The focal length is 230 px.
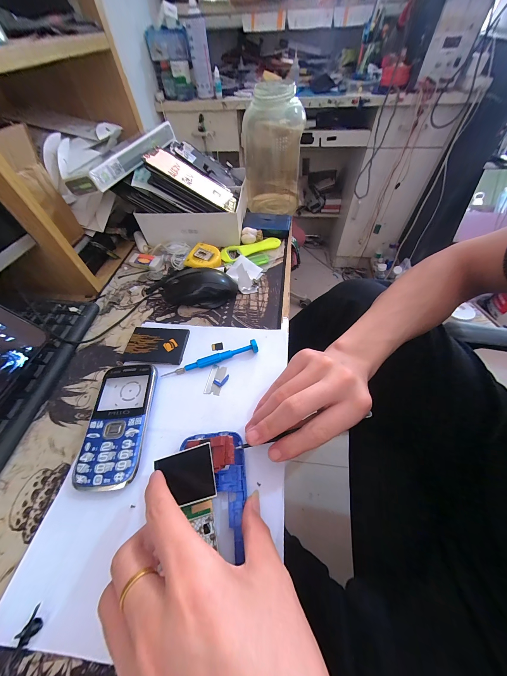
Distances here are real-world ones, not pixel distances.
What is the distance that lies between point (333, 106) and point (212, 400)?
1320 millimetres

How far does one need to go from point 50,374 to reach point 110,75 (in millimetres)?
488

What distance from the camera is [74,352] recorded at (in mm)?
299

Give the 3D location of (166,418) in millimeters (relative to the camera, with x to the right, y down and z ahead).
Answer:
(-96, 88, 247)

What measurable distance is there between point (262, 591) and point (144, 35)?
52.72 inches

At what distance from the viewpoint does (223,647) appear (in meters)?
0.097

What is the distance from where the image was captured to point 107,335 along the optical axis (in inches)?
12.53

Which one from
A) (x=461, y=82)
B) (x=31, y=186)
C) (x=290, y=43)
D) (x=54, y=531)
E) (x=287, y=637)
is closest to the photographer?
(x=287, y=637)

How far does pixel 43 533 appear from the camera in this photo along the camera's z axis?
0.635ft

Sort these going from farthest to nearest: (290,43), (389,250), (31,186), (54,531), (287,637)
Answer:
(389,250)
(290,43)
(31,186)
(54,531)
(287,637)

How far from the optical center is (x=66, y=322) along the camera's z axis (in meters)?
0.307

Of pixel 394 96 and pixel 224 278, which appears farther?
pixel 394 96

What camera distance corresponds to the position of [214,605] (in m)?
0.106

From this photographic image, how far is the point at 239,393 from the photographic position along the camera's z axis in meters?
0.262

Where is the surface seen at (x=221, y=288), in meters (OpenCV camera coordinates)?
(-0.049, -0.076, 0.346)

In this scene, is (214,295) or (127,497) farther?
(214,295)

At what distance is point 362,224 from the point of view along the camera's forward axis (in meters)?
1.338

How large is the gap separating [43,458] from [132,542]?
0.500ft

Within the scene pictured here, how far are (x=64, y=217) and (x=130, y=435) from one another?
1.168ft

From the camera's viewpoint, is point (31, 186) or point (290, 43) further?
point (290, 43)

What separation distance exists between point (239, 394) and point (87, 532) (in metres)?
0.175

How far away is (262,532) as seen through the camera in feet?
0.544

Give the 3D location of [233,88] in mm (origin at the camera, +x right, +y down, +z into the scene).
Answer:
(-72, -906, 819)
